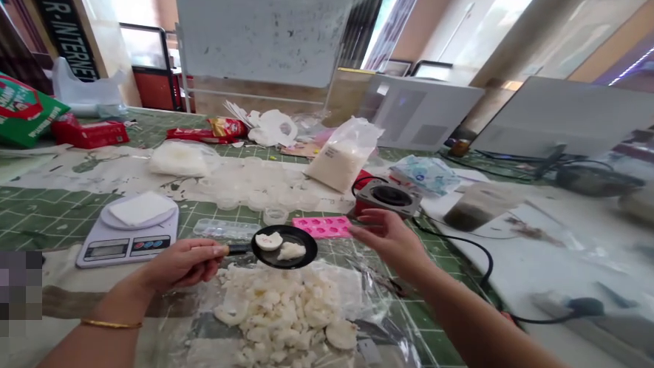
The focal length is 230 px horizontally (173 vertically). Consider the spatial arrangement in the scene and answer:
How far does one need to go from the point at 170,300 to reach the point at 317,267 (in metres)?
0.23

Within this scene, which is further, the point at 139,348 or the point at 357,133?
the point at 357,133

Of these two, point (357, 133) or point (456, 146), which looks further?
point (456, 146)

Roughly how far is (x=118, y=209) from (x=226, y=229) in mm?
208

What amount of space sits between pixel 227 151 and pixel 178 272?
2.056ft

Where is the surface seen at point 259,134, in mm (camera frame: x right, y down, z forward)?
(-263, -256, 877)

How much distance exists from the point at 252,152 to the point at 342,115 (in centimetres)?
205.4

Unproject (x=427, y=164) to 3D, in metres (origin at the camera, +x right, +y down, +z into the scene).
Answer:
(0.272, -0.072, 0.740)

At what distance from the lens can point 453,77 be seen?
9.173 feet

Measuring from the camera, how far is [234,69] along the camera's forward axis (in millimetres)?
1830

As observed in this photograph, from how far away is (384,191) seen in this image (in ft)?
1.89

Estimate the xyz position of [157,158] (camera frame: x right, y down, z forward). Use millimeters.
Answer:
(-444, -91, 533)

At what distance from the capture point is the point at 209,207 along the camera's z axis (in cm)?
48.0

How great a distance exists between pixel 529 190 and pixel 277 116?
1023 mm

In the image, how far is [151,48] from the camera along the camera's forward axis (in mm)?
2127

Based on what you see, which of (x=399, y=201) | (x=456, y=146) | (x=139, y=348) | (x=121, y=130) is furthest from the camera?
(x=456, y=146)

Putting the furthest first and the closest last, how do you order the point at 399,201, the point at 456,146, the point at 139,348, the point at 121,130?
the point at 456,146 → the point at 121,130 → the point at 399,201 → the point at 139,348

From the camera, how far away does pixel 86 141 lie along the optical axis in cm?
57.8

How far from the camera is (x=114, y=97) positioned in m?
0.87

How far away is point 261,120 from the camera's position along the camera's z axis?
950 mm

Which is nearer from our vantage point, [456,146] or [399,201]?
[399,201]

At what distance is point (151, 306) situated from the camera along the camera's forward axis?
26.0 cm

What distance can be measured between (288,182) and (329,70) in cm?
182.2
